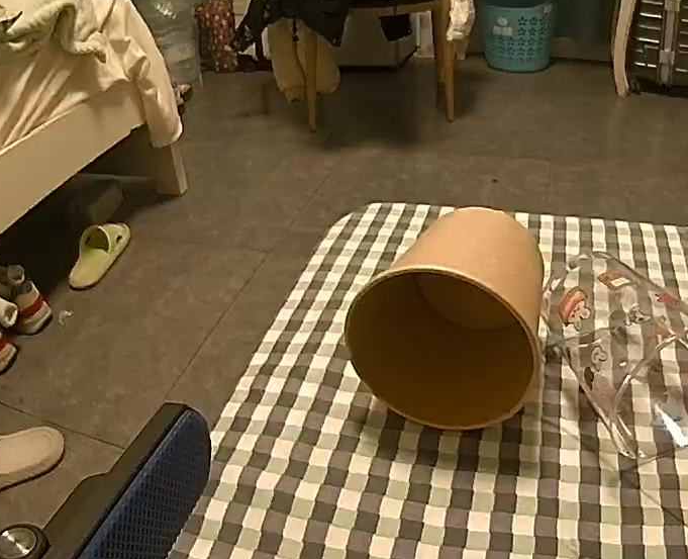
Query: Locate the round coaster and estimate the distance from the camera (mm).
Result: not in the image
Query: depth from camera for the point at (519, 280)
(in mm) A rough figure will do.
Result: 267 millimeters
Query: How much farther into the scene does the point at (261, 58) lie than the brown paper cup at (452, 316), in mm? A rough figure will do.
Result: 2278 millimeters
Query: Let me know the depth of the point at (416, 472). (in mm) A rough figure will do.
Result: 271 millimeters
